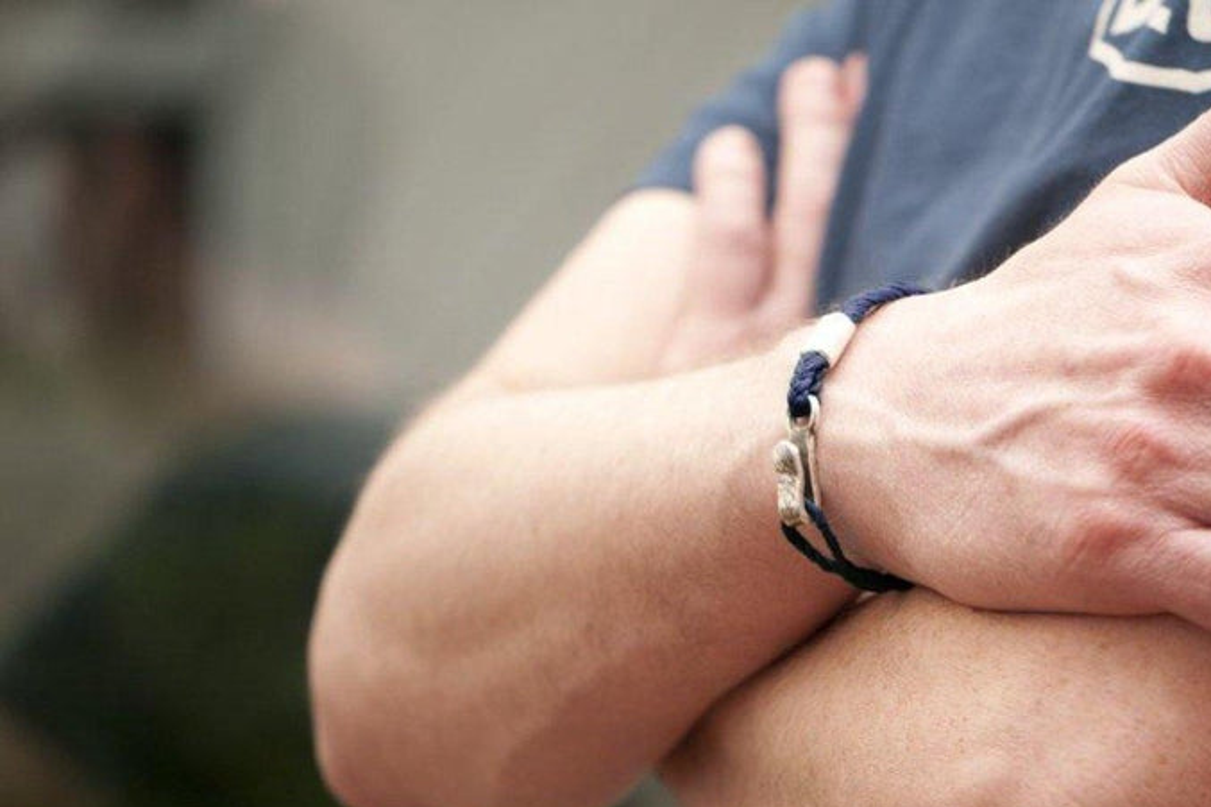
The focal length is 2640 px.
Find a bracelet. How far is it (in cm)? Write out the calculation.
Position in the image: (804, 441)
Edges: (818, 566), (843, 305)
Size in pixels = √((843 − 818)² + (566 − 305)²) = 262 px
Actual size ≈ 6.4 cm
Distance = focal length × actual size / size in pixels = 2640 × 6.4 / 262 = 64.5 cm
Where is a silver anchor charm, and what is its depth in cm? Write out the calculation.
Position in the image: (795, 473)
Edges: (791, 525), (812, 399)
Size in pixels = √((812 − 791)² + (525 − 399)²) = 128 px
Actual size ≈ 3.1 cm
Distance = focal length × actual size / size in pixels = 2640 × 3.1 / 128 = 63.9 cm
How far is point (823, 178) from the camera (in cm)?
79.6
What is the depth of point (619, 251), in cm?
82.7
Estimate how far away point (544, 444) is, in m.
0.73
